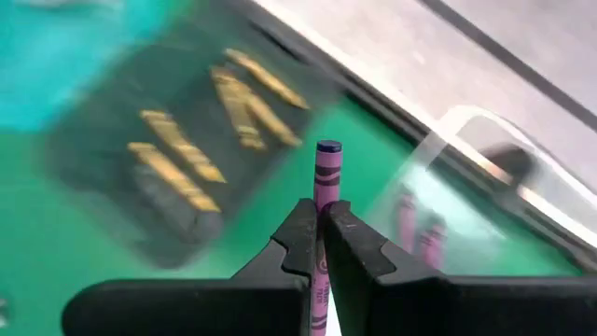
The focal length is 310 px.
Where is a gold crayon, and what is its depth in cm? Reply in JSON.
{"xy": [164, 126], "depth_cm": 29.2}
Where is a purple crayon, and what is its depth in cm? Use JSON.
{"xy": [328, 160], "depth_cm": 10.0}
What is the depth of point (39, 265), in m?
0.262
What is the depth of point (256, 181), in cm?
29.3
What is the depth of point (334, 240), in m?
0.087
